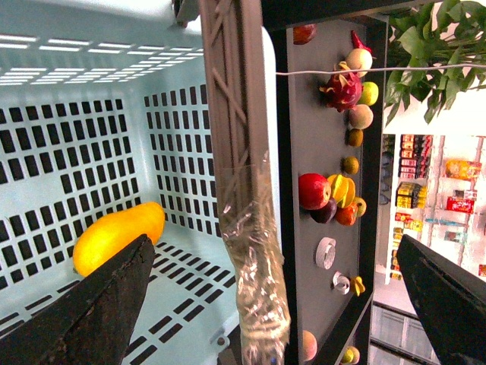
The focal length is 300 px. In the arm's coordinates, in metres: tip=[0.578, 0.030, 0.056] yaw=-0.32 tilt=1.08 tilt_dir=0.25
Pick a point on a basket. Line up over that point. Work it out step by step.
Basket: pixel (105, 122)
Where the gripper would land: (273, 241)
Error right in the image ≈ 0.134 m (measured parallel to the ground, though from here the point appears left of the landing spot)
Error up in the image ≈ 0.086 m
Image right, in the arm's axes = (cos(yaw), sin(yaw)) = (cos(-0.32), sin(-0.32)) = (0.949, -0.315)
Image up, in the arm's axes = (-sin(yaw), cos(yaw)) = (0.315, 0.949)
Move = error right · image right + error up · image up = 0.134 · (0.949, -0.315) + 0.086 · (0.315, 0.949) = (0.154, 0.039) m
New position = tip + move = (0.578, 0.030) + (0.154, 0.039) = (0.732, 0.069) m
Length of the move = √(0.154² + 0.039²) = 0.159 m
Lined up to begin with (within 0.02 m)? 0.159 ≥ 0.02, so no
